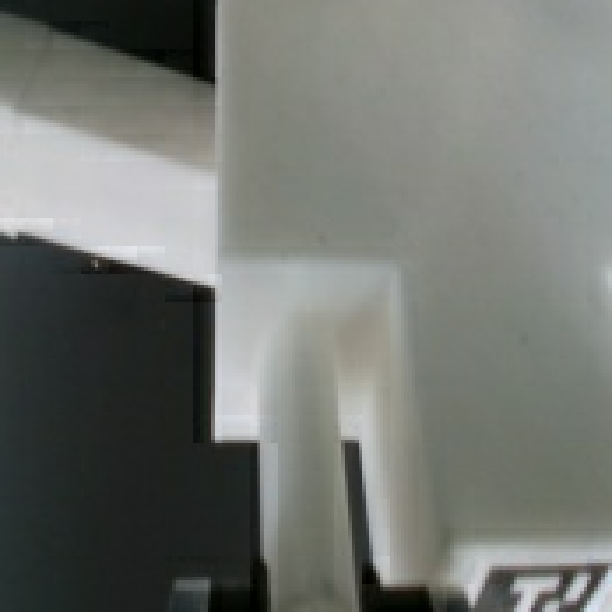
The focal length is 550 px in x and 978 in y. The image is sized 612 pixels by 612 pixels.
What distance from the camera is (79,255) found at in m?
0.184

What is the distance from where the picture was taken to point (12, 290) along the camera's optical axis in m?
0.188

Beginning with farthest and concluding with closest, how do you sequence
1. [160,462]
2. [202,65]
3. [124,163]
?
[160,462] → [202,65] → [124,163]

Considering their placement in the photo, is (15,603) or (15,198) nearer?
(15,198)

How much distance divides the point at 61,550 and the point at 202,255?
131mm

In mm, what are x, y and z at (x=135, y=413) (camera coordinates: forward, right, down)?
(209, -65, 23)

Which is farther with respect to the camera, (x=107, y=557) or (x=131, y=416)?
(x=107, y=557)

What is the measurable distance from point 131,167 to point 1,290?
0.079 m

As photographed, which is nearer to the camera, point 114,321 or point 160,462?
point 114,321

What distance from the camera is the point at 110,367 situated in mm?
201

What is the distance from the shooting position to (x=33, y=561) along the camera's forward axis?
0.769 ft

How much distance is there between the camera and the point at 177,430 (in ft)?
0.698

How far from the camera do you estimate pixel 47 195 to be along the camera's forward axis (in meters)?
0.142

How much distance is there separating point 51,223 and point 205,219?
41mm

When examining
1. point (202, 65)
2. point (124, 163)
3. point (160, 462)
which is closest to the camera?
point (124, 163)

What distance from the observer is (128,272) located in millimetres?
188

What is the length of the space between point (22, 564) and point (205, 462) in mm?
88

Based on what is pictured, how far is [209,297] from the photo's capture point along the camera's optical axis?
192mm

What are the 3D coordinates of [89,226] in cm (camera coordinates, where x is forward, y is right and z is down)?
(14.5, -5.7, -1.2)

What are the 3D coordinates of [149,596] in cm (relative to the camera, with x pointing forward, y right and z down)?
(24.5, -7.0, 7.3)

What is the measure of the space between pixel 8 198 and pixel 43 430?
0.084 m

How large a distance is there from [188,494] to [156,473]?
14 millimetres

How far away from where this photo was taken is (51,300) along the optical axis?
0.624ft
